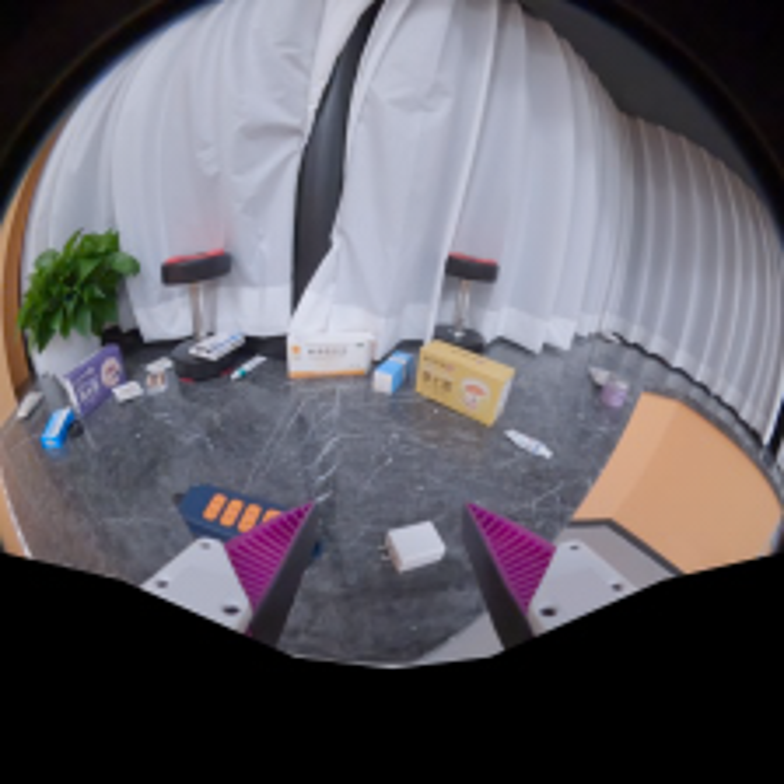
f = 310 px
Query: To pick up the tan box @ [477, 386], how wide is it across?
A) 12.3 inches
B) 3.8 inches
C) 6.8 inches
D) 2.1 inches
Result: B) 3.8 inches
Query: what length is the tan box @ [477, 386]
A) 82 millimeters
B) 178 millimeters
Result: B) 178 millimeters
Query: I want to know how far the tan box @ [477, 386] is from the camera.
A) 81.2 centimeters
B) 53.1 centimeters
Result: B) 53.1 centimeters
